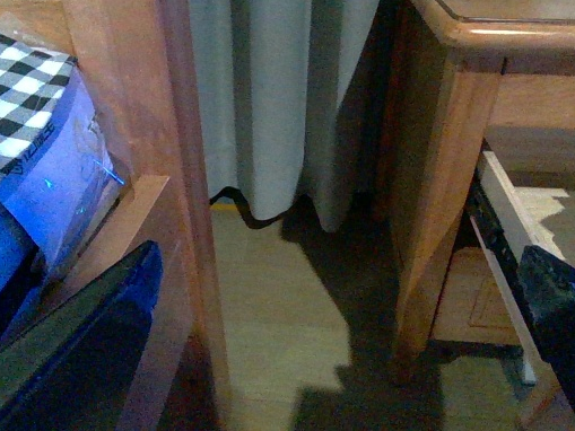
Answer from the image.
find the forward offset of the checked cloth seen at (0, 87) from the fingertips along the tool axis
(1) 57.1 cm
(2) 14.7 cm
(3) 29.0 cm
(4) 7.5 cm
(2) 14.7 cm
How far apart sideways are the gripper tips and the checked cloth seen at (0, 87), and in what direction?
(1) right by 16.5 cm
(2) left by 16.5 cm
(2) left by 16.5 cm
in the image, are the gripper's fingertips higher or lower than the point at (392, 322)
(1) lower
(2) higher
(2) higher
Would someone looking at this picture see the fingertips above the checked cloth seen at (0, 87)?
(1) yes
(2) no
(2) no
